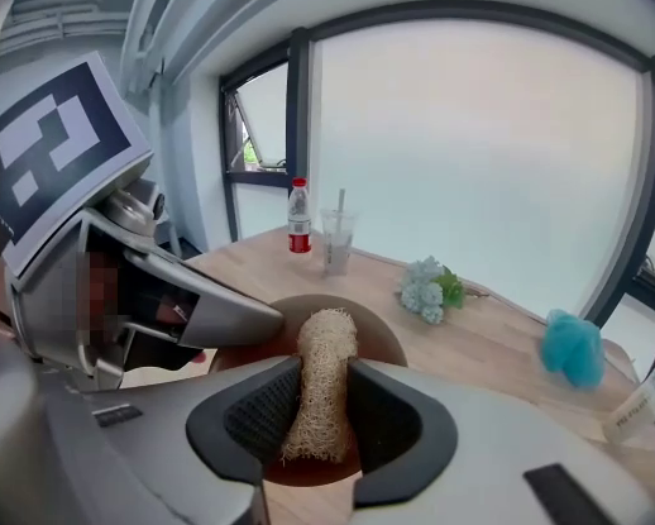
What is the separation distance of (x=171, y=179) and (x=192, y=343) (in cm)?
242.1

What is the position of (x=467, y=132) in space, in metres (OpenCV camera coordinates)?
(0.538, -0.501, 0.545)

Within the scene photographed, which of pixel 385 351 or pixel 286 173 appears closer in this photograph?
pixel 385 351

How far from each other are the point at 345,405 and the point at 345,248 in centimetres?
36.2

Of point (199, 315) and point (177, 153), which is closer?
point (199, 315)

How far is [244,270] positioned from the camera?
473mm

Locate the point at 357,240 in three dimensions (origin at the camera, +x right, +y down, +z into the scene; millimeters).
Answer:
(166, -120, 1046)

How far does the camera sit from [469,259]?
2.385ft

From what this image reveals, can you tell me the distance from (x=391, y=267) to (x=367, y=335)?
1.433 ft

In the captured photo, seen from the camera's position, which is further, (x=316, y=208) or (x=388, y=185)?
(x=316, y=208)

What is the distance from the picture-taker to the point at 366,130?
0.775m

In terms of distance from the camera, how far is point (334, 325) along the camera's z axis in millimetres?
114

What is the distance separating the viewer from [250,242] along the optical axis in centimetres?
62.1

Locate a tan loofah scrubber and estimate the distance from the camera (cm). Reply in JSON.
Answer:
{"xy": [324, 344], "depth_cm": 10.4}

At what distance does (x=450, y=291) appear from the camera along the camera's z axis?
347 mm

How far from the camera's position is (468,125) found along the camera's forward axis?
1.748ft

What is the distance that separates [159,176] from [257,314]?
2.744m

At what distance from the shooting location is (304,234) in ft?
1.547
